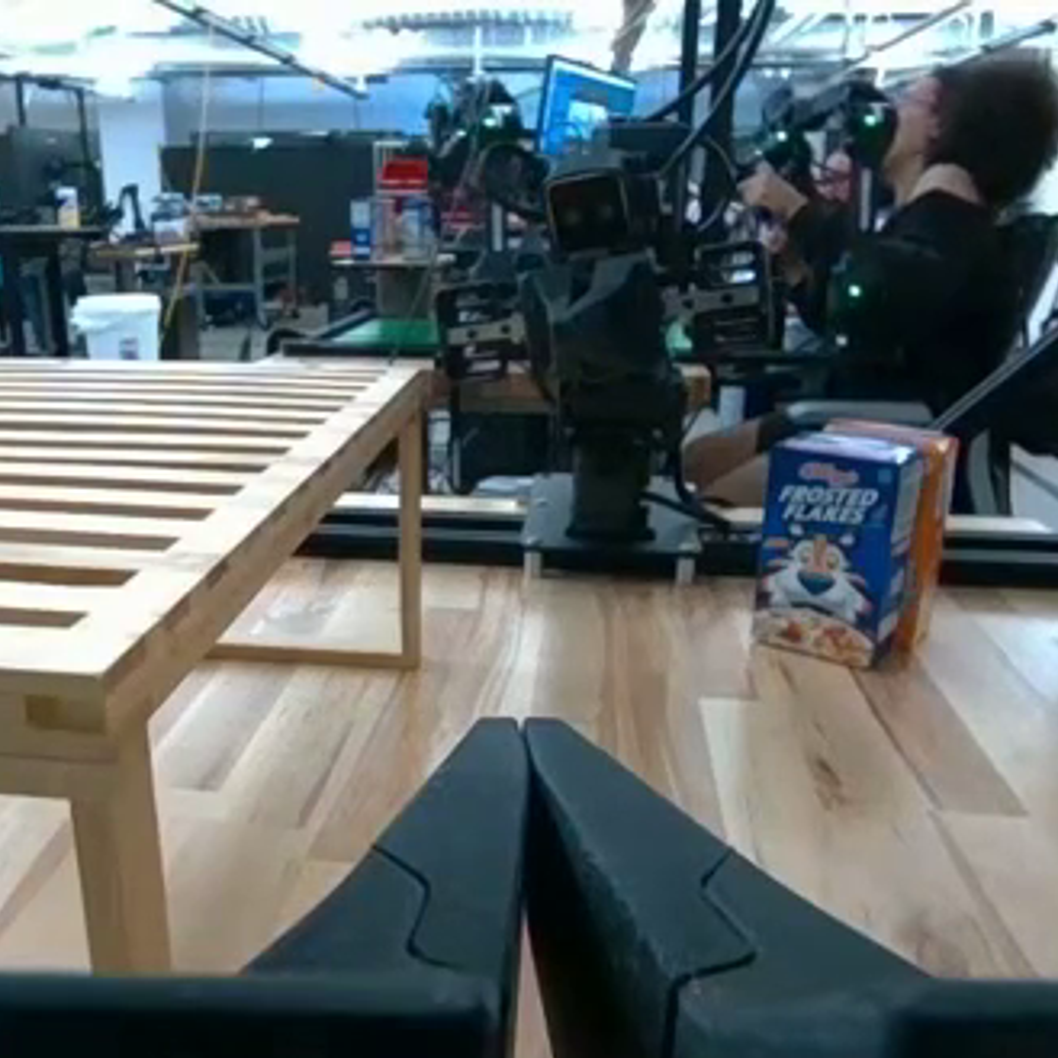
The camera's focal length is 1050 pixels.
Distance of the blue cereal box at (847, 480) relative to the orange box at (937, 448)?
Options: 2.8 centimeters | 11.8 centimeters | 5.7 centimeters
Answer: 5.7 centimeters
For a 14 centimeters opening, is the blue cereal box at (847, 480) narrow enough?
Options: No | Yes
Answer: Yes
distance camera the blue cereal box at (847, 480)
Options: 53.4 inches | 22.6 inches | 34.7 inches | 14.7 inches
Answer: 22.6 inches
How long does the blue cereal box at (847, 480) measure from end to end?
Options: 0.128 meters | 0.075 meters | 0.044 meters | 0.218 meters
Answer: 0.128 meters
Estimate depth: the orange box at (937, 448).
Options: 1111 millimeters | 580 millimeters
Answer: 580 millimeters
